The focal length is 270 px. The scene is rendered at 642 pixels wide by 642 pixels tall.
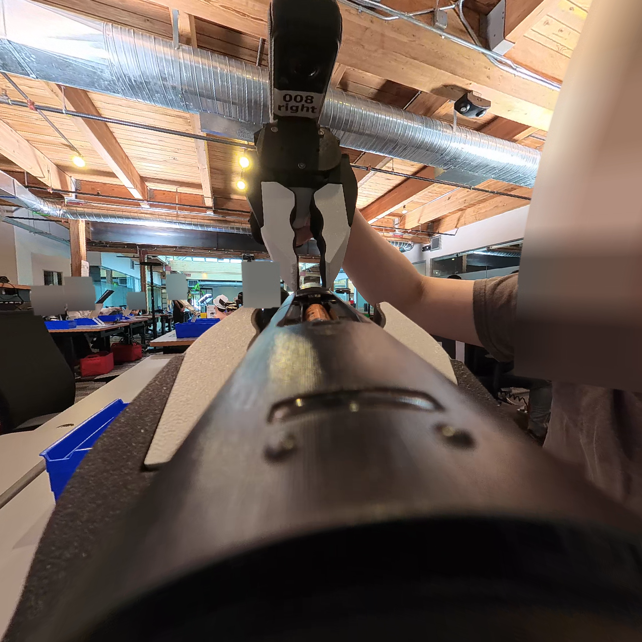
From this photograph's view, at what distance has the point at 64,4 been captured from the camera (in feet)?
7.166

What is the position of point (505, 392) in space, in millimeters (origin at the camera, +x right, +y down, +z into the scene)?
(1690, 653, 2463)

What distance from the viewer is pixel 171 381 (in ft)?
0.264

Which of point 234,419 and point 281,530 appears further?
point 234,419

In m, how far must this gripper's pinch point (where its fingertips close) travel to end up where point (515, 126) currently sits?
4.458

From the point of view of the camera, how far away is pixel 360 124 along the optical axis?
246.6 centimetres

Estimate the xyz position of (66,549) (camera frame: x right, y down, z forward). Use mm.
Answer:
(-44, 39, 47)

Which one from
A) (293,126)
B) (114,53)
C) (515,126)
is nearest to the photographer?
(293,126)

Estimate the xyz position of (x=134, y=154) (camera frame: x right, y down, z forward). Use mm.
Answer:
(-3011, -2687, 4359)

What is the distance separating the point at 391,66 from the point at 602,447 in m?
2.845

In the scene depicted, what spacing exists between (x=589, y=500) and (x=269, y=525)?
0.047 meters

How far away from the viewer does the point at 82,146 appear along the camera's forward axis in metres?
4.082

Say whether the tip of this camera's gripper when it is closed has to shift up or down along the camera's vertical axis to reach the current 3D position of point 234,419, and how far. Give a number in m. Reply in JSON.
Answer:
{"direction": "down", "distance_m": 0.030}

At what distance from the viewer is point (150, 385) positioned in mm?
79

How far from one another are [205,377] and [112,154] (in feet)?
17.229

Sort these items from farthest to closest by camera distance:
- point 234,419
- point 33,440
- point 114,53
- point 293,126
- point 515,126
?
1. point 515,126
2. point 114,53
3. point 33,440
4. point 293,126
5. point 234,419

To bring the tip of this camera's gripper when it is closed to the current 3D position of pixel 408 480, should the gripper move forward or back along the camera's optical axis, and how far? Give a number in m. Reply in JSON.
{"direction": "back", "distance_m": 0.097}

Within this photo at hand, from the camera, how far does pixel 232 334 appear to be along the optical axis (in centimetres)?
10.1

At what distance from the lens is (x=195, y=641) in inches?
1.35

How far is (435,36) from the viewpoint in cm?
213.1

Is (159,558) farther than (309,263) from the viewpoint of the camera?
No

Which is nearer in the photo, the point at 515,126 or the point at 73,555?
the point at 73,555

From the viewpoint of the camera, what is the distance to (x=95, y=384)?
3548 millimetres

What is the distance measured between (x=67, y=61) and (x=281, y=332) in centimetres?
291.6

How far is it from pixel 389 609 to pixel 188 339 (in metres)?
2.056

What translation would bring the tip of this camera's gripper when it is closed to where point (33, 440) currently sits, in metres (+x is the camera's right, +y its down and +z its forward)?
(-0.603, 0.259, 0.422)

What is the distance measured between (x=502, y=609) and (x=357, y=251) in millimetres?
375
